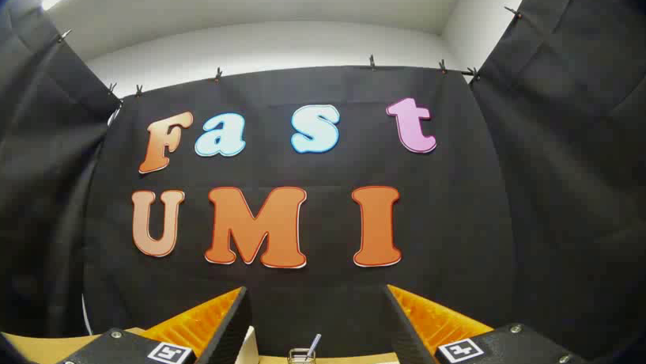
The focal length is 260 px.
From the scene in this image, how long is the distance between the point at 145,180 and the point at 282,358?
38.01 inches

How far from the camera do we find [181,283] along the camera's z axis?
29.65 inches

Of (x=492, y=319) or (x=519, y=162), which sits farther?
(x=519, y=162)

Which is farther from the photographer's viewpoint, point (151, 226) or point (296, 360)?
point (151, 226)

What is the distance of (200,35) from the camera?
1.988 meters

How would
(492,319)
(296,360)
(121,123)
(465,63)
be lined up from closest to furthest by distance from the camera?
(296,360) < (492,319) < (121,123) < (465,63)

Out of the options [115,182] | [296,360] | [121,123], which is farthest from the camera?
[121,123]

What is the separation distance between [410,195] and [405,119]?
0.367 meters

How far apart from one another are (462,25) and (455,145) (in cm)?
173.6

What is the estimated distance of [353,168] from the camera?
2.888 ft

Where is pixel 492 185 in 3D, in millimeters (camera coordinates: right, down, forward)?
(631, 14, 821)

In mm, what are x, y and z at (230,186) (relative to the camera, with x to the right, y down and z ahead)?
(-325, 17, 874)

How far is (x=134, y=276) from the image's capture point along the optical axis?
2.549 ft

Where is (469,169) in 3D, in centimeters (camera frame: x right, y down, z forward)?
(54.6, -5.3, 86.0)

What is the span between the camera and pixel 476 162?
869mm

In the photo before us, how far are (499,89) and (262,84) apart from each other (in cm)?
110.2

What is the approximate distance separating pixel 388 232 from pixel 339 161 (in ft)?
1.047

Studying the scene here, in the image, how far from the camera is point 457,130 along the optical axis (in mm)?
943

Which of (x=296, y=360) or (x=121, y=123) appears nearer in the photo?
(x=296, y=360)

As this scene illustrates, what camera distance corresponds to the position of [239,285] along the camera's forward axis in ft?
2.416

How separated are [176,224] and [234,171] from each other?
1.042 feet

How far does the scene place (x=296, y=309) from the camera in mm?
700

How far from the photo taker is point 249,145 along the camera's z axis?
3.106ft
